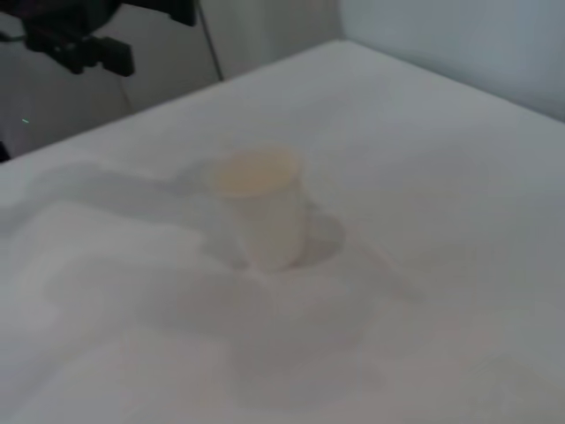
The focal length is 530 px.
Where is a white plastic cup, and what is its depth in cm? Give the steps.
Location: (256, 181)
Edge pixels: (245, 151), (297, 259)
Size in the image = sqrt((297 - 245)^2 + (259 - 151)^2) = 120 px
Actual size ≈ 9.4 cm
Distance from the camera = focal length * actual size / size in the image = 530 * 9.4 / 120 = 41.5 cm
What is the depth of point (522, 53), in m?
0.527
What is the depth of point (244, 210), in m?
0.382
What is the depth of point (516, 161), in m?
0.471
